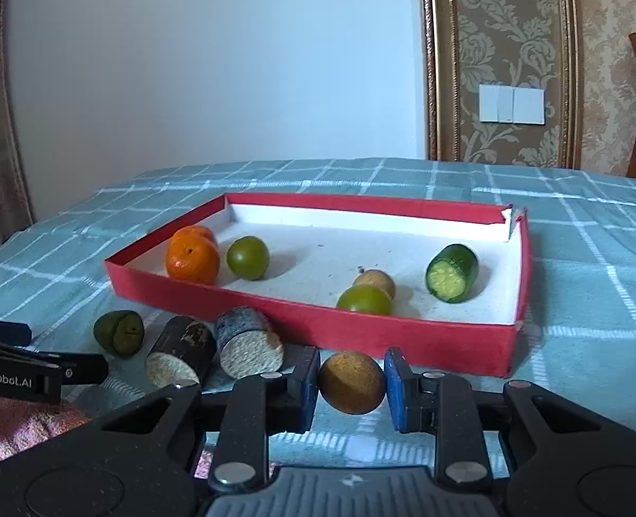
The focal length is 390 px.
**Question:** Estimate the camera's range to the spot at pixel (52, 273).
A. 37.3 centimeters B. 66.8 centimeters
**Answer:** A.

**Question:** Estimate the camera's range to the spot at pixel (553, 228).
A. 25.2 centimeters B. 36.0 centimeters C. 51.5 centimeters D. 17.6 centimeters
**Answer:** B.

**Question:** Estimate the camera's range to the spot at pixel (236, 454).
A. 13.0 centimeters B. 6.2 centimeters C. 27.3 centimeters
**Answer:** B.

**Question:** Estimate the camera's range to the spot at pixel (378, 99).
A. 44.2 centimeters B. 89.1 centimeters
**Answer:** B.

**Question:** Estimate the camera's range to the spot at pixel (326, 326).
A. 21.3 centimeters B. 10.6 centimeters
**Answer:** A.

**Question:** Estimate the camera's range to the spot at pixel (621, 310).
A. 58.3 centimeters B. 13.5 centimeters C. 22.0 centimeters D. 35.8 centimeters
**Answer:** C.

